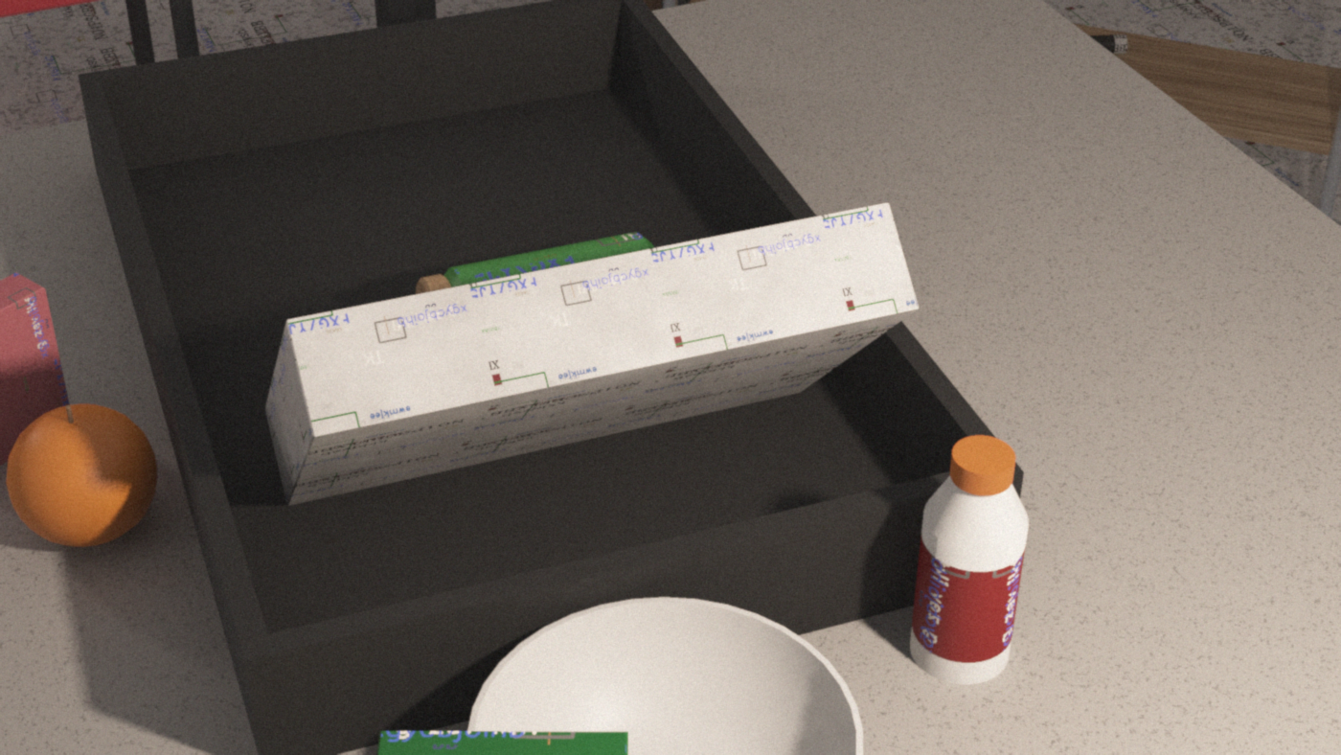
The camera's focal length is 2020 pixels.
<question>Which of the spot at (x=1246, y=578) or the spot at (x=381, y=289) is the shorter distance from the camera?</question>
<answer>the spot at (x=1246, y=578)</answer>
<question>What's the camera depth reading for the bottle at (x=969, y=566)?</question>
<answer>about 971 millimeters</answer>
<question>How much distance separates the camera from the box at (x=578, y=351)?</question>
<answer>about 972 millimeters</answer>
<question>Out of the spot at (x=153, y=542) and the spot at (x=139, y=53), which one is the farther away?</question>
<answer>the spot at (x=139, y=53)</answer>
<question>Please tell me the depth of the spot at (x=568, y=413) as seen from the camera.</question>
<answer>about 1059 millimeters</answer>
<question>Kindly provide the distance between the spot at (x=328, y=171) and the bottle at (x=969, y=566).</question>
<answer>about 630 millimeters</answer>
